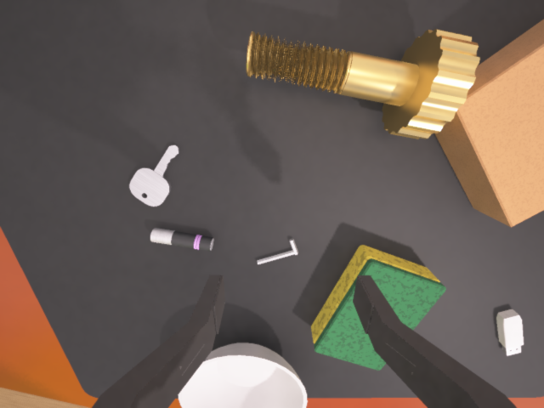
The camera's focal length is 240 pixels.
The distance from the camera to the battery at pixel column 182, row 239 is eighteen centimetres.
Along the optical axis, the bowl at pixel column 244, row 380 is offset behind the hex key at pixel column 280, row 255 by five centimetres.
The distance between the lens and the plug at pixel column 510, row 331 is twenty centimetres.
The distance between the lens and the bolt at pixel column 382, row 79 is eleven centimetres.
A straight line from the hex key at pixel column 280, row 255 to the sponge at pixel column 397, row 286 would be eight centimetres long.
